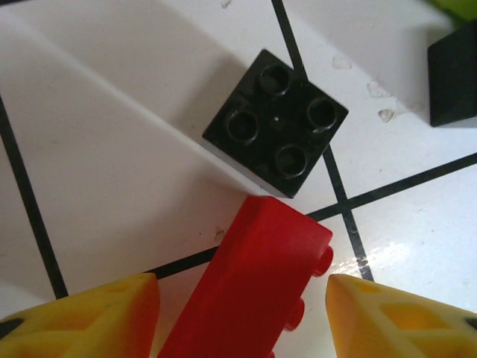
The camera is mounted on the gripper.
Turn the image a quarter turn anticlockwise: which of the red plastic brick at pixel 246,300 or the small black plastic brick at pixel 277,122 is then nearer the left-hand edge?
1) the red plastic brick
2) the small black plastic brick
2
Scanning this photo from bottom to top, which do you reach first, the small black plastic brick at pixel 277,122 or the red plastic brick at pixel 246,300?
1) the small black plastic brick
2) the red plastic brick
2
